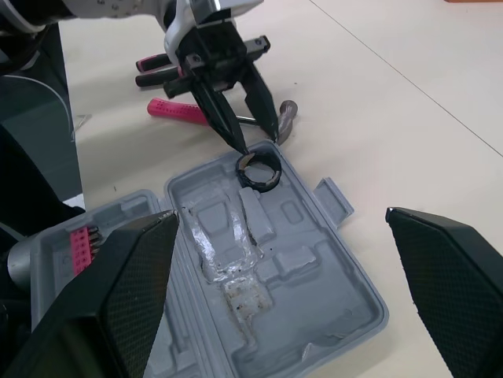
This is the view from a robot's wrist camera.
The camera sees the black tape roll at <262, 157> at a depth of 30.9 cm.
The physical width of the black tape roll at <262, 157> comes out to 4.4 cm.
